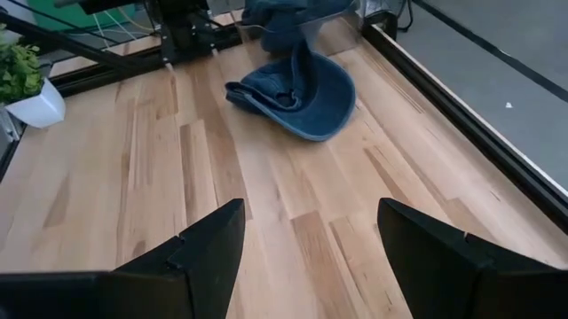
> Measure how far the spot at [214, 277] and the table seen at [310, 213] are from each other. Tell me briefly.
Approximately 0.305 m.
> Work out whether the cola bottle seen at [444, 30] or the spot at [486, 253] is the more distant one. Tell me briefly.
I can't spot any cola bottle.
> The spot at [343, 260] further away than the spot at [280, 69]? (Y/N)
N.
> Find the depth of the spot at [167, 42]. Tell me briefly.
The spot at [167, 42] sits about 0.665 m away.
